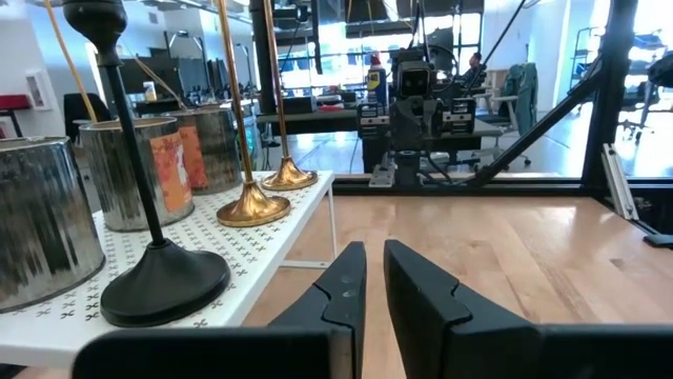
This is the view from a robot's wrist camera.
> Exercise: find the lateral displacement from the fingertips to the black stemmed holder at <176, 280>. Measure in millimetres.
Roughly 98 millimetres left.
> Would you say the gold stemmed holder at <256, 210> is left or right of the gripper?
Left, judging by the image.
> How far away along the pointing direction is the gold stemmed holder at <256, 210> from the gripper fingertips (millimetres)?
171 millimetres.
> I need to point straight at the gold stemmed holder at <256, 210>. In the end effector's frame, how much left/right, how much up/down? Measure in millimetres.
The gripper should go 82 millimetres left and 58 millimetres down.
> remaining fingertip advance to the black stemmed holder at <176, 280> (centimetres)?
6 centimetres from the fingertips.
